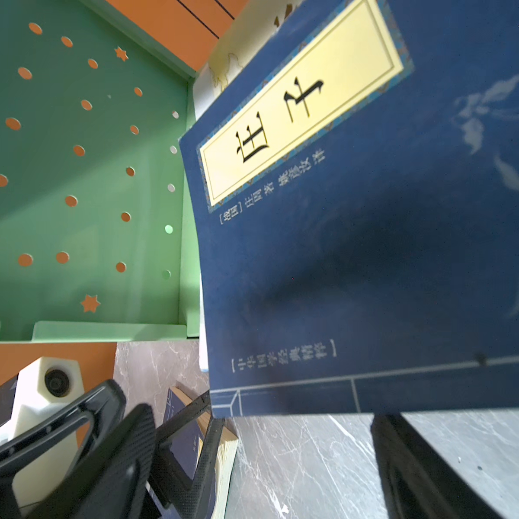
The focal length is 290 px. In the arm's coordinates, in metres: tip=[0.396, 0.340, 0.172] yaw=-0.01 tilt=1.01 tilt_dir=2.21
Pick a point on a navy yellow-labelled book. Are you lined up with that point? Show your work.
Navy yellow-labelled book: pixel (395, 247)
Going straight down, the gripper lands at: (289, 413)
Offset right in the image ≈ 0.044 m
Offset up in the image ≈ 0.047 m
Image right, in the arm's axes = (cos(yaw), sin(yaw)) = (cos(-0.01), sin(-0.01)) = (1.000, -0.010)
Image up, in the arm's axes = (-sin(yaw), cos(yaw)) = (0.010, 1.000)
Move = offset right × image right + offset up × image up = 0.044 × (1.000, -0.010) + 0.047 × (0.010, 1.000) = (0.044, 0.047) m
Goal = tip + move = (0.396, 0.340) + (0.044, 0.047) = (0.440, 0.387) m
Length of the move = √(0.044² + 0.047²) = 0.064 m
Lined up (within 0.02 m)? 0.064 ≥ 0.02, so no
